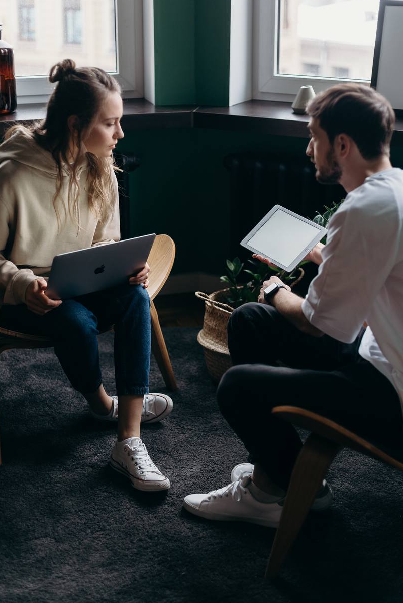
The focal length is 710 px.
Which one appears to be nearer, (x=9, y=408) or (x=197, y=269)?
(x=9, y=408)

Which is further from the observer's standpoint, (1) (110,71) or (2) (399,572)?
(1) (110,71)

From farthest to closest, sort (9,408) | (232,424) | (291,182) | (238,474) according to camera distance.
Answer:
(291,182)
(9,408)
(238,474)
(232,424)

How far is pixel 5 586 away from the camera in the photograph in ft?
4.99

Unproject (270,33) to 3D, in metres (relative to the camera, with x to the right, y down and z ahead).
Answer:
(0.27, -1.06, 2.82)

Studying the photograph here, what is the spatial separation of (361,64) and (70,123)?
1.33 metres

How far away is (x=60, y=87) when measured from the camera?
1.85 meters

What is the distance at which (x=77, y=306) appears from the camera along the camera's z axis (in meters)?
1.87

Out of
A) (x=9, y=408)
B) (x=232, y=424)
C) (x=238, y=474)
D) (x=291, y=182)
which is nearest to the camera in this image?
(x=232, y=424)

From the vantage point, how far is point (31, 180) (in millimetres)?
1904

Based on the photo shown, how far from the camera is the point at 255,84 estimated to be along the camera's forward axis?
9.60 feet

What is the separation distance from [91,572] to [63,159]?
1047 mm

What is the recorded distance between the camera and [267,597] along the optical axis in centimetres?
149

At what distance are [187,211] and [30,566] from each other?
1.80m

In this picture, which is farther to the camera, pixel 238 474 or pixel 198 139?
pixel 198 139

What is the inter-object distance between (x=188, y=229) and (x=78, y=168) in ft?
3.80

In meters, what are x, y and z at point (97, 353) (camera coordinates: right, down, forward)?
(-0.28, 0.14, 1.91)

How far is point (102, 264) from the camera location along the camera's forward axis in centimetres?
182

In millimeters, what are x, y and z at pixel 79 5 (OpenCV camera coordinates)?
(-478, -1163, 2787)

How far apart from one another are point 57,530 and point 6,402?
677 millimetres

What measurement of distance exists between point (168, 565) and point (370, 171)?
96 centimetres

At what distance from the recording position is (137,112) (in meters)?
2.68

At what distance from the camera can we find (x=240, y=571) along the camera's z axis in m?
1.57
